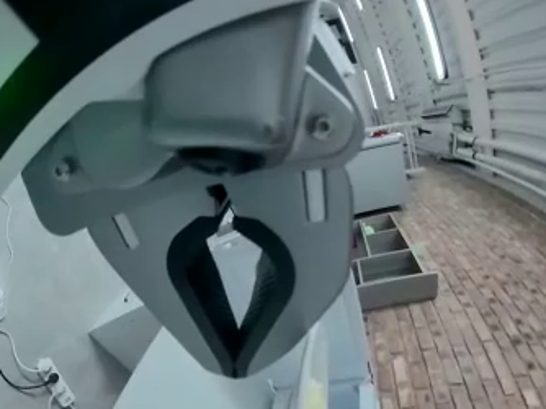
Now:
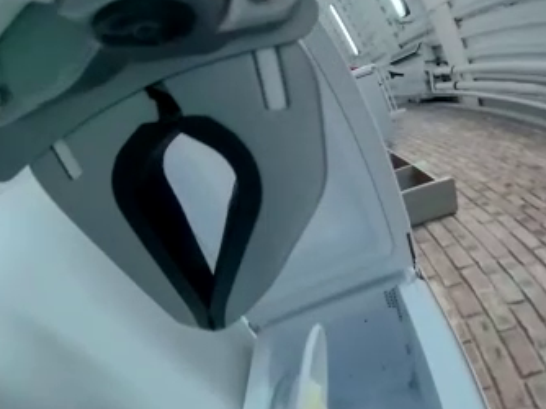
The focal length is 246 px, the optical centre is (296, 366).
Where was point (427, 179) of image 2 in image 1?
[416, 268]
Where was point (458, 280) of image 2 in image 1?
[419, 359]
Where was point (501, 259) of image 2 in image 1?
[455, 347]
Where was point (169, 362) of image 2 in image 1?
out of view
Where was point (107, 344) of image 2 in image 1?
[215, 403]
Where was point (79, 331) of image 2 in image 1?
[205, 398]
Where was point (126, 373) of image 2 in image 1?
out of view
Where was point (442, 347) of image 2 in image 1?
out of view
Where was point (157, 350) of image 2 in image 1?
[232, 405]
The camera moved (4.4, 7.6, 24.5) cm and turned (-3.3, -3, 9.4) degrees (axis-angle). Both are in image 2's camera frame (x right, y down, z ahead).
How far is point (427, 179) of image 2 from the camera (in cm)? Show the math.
Same point in image 1: (416, 268)
Lens distortion: too large to triangulate
Depth ≈ 68.0 cm
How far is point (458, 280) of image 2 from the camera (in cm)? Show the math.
Same point in image 1: (419, 359)
Lens distortion: too large to triangulate
Depth ≈ 56.0 cm
